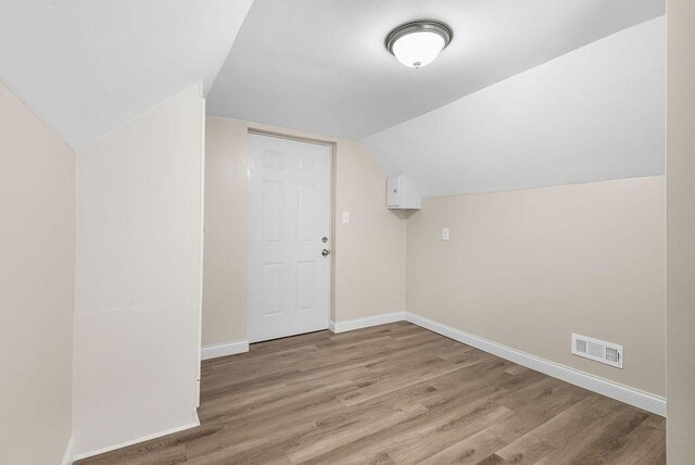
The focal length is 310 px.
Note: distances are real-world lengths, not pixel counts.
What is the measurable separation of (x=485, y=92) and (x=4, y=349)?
2.73 metres

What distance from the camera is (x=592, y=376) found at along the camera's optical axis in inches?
87.2

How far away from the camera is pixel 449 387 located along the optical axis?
225 cm

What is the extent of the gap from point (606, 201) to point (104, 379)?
3247 millimetres

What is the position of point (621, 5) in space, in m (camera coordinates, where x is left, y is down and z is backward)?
(-1.20, -0.99, -1.35)

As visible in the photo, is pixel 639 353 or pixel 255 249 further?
pixel 255 249

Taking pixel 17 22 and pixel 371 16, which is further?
pixel 371 16

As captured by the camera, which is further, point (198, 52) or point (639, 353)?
point (639, 353)

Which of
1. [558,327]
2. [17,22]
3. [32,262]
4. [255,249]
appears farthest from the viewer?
[255,249]

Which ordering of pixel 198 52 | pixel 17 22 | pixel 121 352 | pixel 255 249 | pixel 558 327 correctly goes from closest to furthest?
pixel 17 22, pixel 198 52, pixel 121 352, pixel 558 327, pixel 255 249

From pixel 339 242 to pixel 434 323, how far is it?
1.40 m

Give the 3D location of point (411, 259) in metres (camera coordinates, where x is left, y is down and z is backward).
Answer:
(-0.79, 0.33, -3.84)

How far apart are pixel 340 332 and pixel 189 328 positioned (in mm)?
1922

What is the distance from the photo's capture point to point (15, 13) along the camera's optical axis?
0.60 meters

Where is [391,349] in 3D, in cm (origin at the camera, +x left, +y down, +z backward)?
(-42, 111, -295)

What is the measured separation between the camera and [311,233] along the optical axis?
341 cm

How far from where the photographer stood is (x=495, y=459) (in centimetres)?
155

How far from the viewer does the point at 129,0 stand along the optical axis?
768mm

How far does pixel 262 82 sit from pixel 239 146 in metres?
0.85

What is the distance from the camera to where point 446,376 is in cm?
241

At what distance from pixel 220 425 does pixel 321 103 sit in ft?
7.69

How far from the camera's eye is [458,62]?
1.88 m

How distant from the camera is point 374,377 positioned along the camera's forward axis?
2391 millimetres
